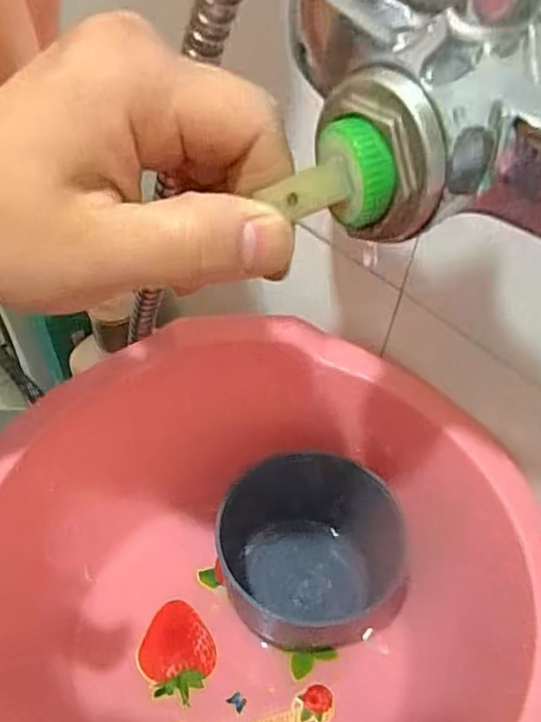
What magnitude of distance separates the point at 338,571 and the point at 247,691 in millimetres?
99

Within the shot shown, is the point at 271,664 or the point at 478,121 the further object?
the point at 271,664

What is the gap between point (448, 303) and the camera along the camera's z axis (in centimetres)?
32.3

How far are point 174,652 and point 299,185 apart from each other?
0.280m

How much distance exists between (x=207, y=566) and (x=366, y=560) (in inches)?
4.16

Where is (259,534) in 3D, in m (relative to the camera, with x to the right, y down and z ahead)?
(-0.008, 0.120, 0.389)

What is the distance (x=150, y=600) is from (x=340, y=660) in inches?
4.98

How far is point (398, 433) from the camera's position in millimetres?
354

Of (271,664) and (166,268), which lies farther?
(271,664)

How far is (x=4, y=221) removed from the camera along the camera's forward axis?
0.168 m

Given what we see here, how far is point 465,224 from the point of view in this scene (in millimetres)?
295

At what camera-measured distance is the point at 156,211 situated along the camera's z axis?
170mm

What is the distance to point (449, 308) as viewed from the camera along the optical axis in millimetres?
323

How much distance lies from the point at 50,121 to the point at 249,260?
0.058 metres

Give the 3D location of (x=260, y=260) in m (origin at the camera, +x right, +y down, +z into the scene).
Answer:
(-0.004, -0.023, 0.174)

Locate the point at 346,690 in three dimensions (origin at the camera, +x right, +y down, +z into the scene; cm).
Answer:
(4.6, 19.6, 32.3)

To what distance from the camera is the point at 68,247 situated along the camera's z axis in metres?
0.167

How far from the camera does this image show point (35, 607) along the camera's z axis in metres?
0.307

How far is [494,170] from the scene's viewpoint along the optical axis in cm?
18.8

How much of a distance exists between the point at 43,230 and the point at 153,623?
26.9 cm
